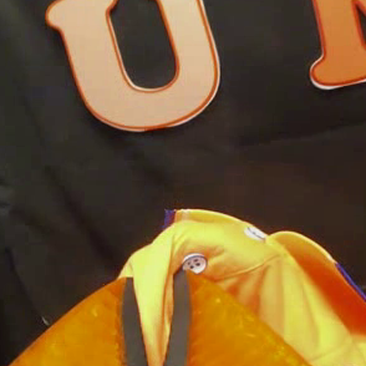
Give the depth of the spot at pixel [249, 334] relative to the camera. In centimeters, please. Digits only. 11.1
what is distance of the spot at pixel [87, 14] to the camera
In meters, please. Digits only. 0.663
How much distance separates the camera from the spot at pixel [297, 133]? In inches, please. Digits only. 24.9
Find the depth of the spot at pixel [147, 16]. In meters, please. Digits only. 0.635
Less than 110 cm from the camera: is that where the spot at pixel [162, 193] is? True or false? True
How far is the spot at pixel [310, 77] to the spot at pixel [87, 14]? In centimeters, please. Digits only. 41.4
